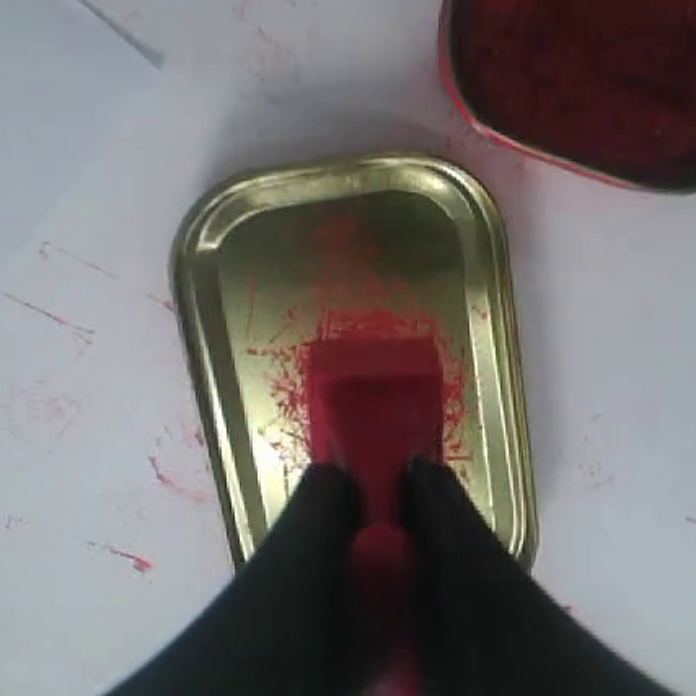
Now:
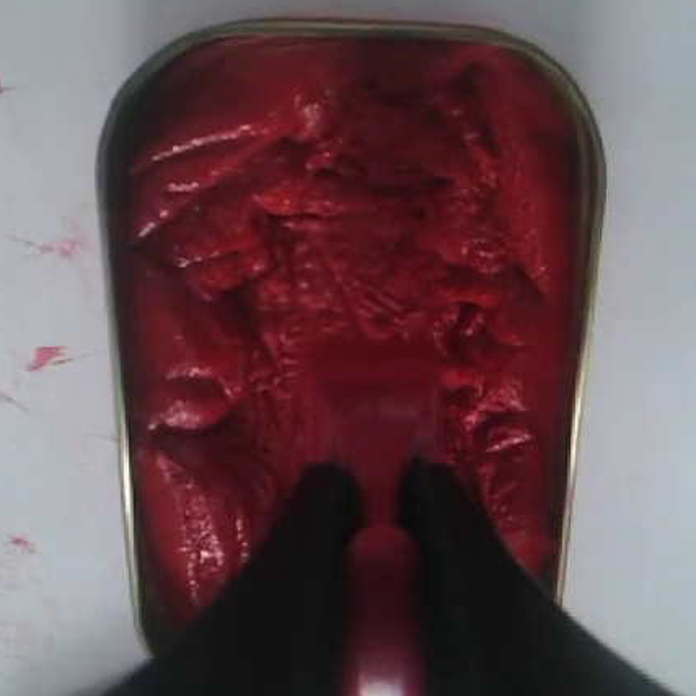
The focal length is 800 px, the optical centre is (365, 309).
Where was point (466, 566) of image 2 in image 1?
on the gripper
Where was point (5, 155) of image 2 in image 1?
out of view
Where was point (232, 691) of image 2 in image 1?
on the gripper
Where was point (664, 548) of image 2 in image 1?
out of view
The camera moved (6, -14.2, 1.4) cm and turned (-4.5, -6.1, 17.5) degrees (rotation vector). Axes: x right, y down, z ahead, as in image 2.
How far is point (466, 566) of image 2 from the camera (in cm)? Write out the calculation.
Same point in image 1: it moves with the camera, so can't triangulate
Depth ≈ 8.6 cm
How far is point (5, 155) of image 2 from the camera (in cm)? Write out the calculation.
Same point in image 1: out of view, so can't triangulate
Depth ≈ 16.6 cm
